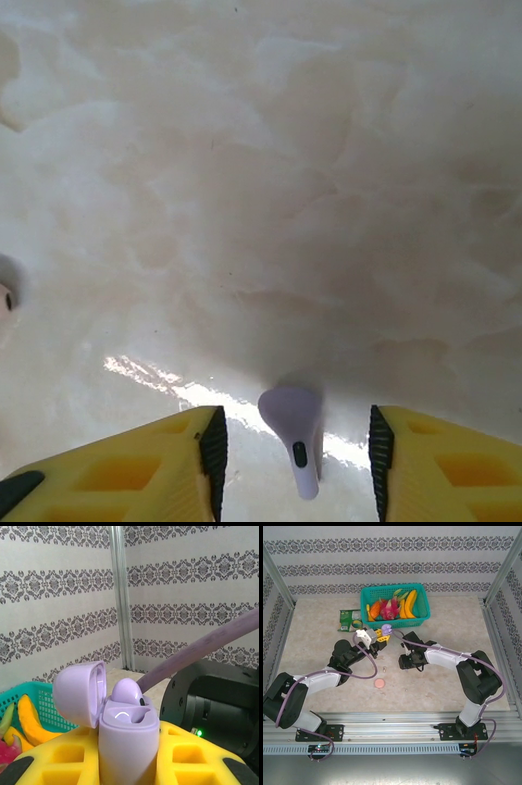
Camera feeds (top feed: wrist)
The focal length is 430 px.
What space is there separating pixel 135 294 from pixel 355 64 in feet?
0.283

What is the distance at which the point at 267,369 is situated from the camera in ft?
0.389

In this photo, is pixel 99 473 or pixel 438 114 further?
pixel 438 114

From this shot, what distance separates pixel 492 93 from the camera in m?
0.096

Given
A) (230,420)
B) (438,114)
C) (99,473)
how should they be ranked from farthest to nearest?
(230,420), (438,114), (99,473)

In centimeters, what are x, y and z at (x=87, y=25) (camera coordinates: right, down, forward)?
(-4.8, -6.5, 12.2)

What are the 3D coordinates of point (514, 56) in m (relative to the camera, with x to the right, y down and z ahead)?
(0.058, -0.047, 0.094)

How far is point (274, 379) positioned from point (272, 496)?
0.036m

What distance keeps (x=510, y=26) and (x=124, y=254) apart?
0.114 m

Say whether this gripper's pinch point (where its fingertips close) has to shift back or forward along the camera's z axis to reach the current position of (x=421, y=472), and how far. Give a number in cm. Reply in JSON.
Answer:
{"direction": "back", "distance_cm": 3.1}

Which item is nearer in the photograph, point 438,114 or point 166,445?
point 166,445

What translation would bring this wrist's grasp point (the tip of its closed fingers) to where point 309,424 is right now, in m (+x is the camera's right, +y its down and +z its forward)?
(0.004, 0.006, 0.016)

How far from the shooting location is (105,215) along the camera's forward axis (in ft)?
0.415

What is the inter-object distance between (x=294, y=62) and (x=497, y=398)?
99 millimetres

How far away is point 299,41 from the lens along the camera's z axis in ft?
0.350

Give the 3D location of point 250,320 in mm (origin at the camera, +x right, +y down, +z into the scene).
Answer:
(-3, 16, 118)

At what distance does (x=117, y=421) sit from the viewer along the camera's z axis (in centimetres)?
13.3

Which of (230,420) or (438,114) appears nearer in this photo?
(438,114)

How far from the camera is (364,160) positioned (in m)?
0.106

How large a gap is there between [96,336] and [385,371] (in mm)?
85

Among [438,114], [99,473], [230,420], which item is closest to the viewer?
[99,473]

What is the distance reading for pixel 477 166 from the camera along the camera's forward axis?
99 mm

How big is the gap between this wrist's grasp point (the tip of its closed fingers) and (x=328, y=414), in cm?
2.6

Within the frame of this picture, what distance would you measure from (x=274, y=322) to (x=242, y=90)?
62mm

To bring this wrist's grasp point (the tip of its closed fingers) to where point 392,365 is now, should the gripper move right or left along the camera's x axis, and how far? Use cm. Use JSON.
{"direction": "right", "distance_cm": 2.6}

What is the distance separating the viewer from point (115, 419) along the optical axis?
13.3 cm

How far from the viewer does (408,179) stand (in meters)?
0.103
